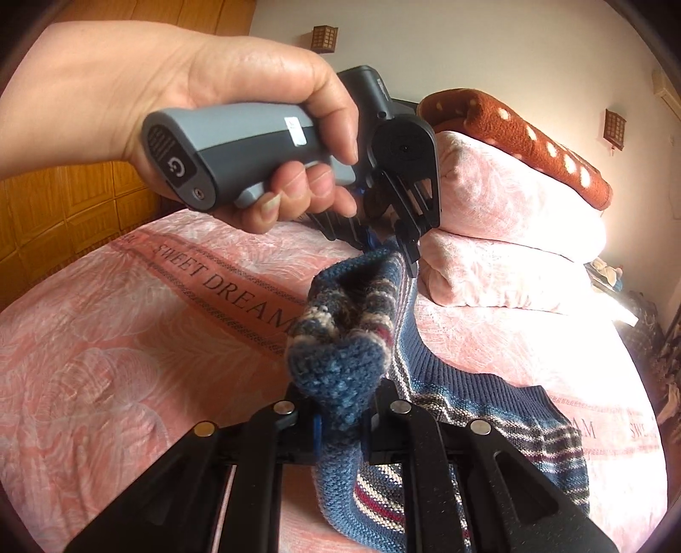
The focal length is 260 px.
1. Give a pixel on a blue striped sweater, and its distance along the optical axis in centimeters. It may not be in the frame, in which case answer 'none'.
[490, 409], 28 cm
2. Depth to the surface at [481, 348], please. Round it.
Seen from the camera, the surface at [481, 348] lies at a depth of 43 cm.
